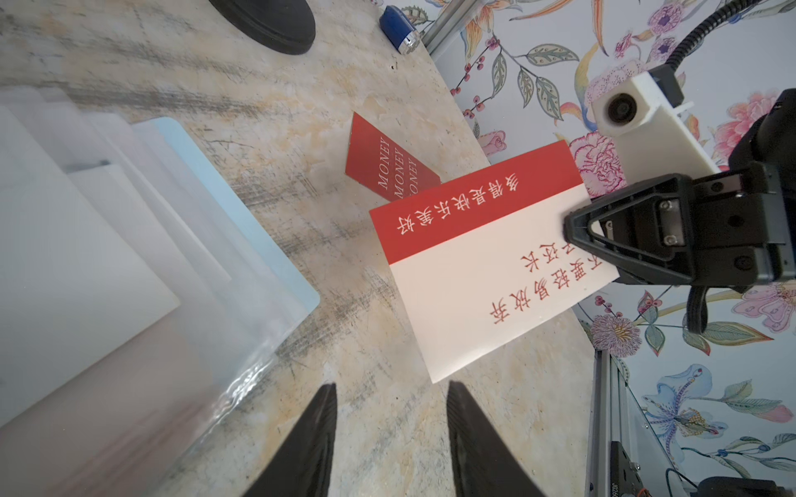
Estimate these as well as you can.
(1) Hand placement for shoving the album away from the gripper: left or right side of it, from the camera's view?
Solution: right
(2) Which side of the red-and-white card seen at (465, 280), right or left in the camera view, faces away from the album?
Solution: right
